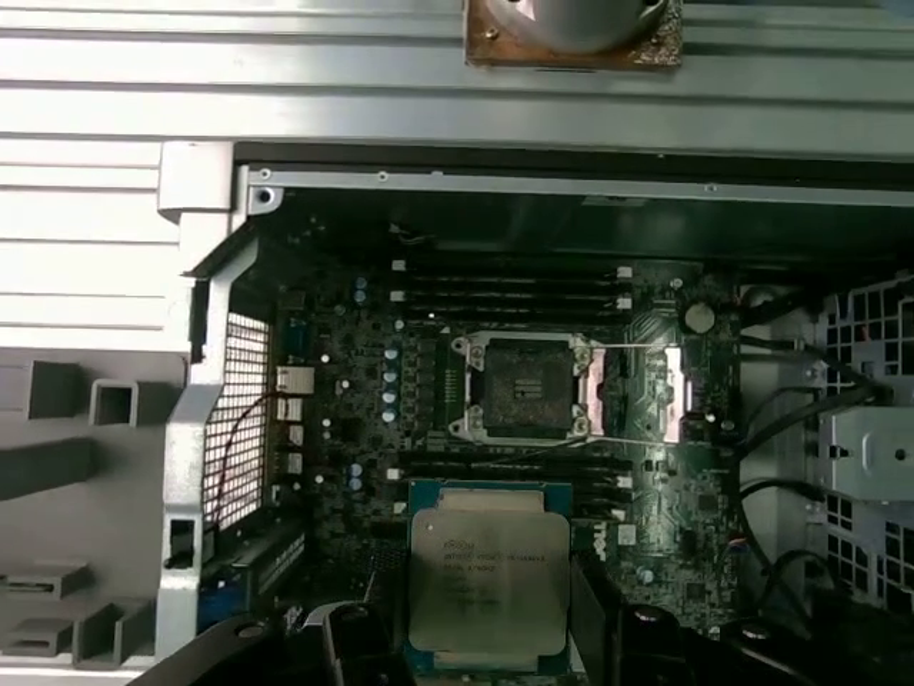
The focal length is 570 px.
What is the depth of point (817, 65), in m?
0.414
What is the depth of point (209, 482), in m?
0.241
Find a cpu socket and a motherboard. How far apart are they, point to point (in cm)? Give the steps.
Cpu socket: at (531, 386), depth ≈ 37.8 cm
Motherboard: at (579, 372), depth ≈ 37.6 cm
Gap in the image plane ≈ 3.2 cm
Depth gap = 37.8 − 37.6 = 0.2 cm
Straight-line distance = √(gap in the image plane² + depth gap²) = √(3.2² + 0.2²) = 3.2 cm
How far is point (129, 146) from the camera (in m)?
0.416
